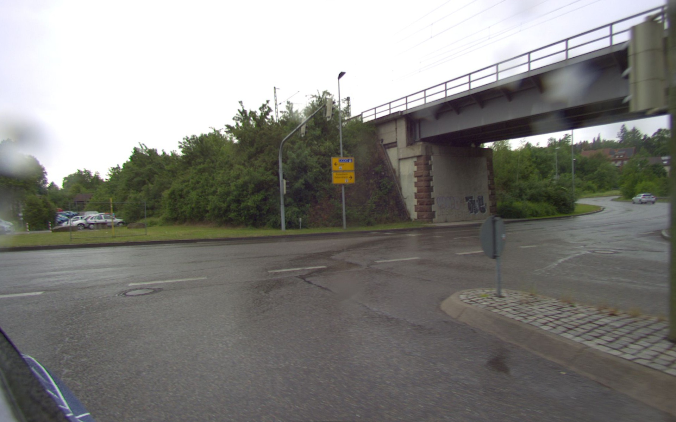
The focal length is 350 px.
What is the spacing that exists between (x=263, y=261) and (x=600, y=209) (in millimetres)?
49806

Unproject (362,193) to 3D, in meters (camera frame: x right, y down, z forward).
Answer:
(2.36, -1.28, 27.57)

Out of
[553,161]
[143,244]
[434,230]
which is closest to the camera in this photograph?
[143,244]

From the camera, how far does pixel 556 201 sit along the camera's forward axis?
3487 centimetres

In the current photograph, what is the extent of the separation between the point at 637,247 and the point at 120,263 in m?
16.4

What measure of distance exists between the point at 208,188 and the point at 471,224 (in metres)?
20.3

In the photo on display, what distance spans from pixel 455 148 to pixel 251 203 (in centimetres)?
1725

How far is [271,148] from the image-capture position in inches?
1071

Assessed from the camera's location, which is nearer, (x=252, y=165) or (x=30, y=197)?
(x=252, y=165)

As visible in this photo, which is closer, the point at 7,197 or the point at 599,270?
the point at 599,270

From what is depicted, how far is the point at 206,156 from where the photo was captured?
1294 inches

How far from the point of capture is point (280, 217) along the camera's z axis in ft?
77.6

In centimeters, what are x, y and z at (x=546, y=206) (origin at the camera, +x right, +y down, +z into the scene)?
(2072, -32, 3400)

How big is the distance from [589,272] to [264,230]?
63.5 feet

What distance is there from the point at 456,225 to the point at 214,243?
1790cm

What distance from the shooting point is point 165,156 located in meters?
45.8

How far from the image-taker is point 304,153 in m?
24.7

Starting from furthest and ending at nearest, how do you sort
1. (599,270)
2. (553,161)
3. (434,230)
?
(553,161)
(434,230)
(599,270)

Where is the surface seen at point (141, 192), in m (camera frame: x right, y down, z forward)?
(-22.76, -2.04, 41.77)

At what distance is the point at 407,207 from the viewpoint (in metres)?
28.5

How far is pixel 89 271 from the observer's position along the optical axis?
9.54 m

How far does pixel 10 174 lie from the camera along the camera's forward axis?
61641 millimetres

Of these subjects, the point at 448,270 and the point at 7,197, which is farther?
the point at 7,197
